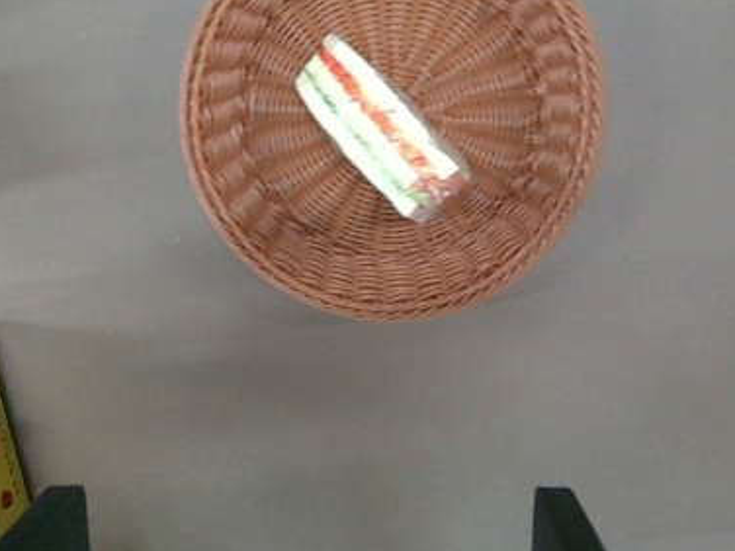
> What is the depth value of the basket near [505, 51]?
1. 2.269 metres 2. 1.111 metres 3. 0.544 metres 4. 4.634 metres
3.
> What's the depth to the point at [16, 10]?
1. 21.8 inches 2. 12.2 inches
1.
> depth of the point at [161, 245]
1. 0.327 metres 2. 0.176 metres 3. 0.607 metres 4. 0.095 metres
3.
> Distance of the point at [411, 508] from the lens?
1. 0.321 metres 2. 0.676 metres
2.
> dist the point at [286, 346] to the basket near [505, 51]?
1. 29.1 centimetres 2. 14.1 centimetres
1.
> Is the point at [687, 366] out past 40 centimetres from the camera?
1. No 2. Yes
2.
